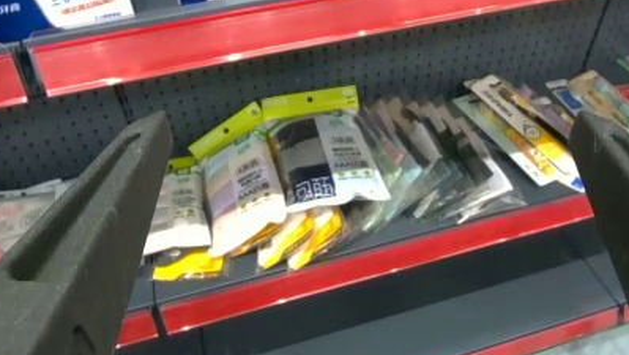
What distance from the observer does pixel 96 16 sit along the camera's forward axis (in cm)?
40.7

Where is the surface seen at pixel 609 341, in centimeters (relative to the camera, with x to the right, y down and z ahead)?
(62.3, 34.6, 111.4)

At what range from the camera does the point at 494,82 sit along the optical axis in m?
0.91

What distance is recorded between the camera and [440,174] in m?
0.77

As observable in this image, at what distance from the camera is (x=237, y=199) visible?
736 millimetres

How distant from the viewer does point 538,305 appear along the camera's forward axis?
104.5 cm

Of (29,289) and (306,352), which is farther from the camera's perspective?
(306,352)

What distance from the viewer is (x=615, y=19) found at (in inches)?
35.86

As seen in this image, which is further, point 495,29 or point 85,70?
point 495,29

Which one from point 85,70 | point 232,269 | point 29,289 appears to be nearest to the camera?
point 29,289

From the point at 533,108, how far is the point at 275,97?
43.7 cm

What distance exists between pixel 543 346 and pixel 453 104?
53.0 centimetres

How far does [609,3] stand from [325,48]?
51.2 centimetres

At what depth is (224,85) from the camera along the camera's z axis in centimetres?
81.2

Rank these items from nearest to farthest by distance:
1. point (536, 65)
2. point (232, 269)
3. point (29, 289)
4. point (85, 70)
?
point (29, 289), point (85, 70), point (232, 269), point (536, 65)

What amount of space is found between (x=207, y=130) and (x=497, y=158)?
0.46 metres

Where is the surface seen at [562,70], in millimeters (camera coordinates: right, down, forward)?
(462, -200, 958)

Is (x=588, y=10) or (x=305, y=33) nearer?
(x=305, y=33)

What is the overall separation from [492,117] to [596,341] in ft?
1.93

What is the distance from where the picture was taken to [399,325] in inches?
40.79

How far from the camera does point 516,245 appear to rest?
112.1 centimetres

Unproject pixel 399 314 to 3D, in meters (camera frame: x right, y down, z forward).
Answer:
(0.169, 0.270, 1.049)

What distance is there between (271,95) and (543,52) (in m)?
0.49
